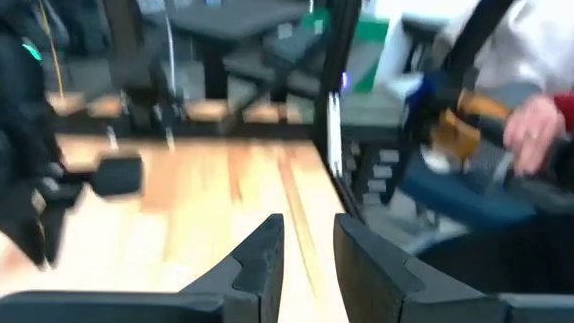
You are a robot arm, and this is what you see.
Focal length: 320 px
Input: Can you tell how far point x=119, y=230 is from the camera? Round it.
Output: approx. 0.44 metres
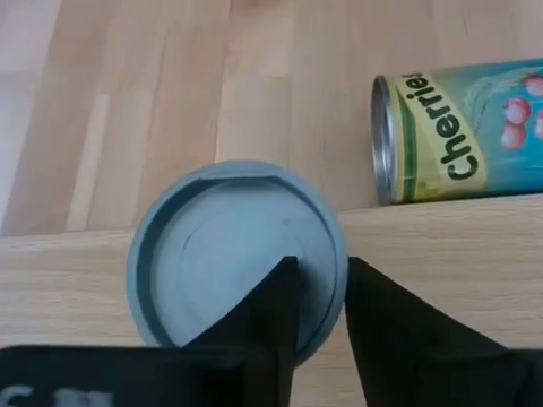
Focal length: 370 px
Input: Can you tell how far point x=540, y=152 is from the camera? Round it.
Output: approx. 0.14 metres
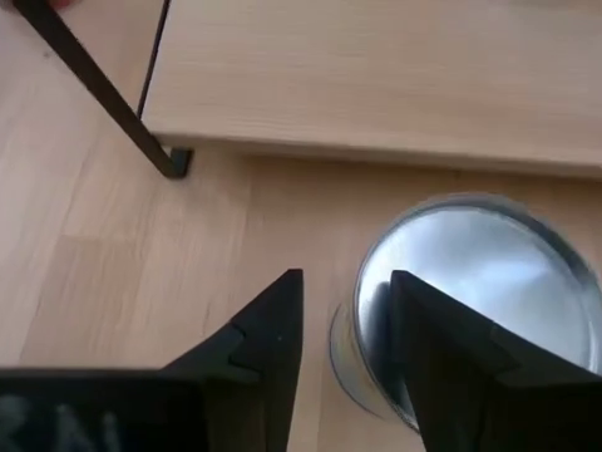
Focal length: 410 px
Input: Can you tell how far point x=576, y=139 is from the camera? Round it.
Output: approx. 0.19 metres
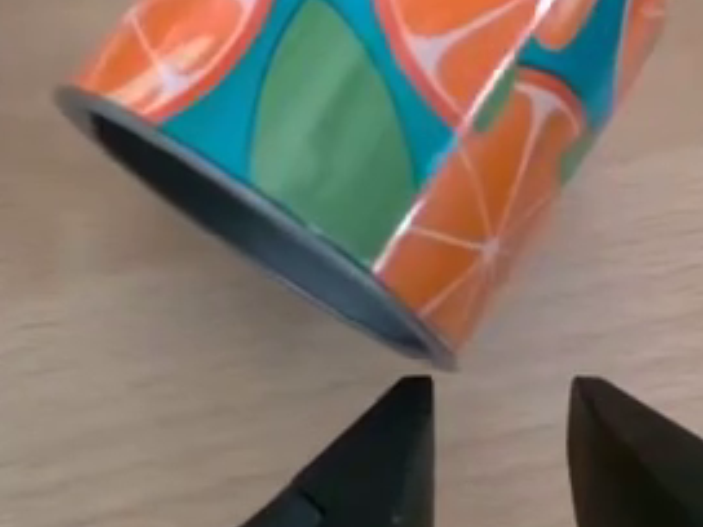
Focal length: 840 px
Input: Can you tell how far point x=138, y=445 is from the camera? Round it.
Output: approx. 0.14 metres
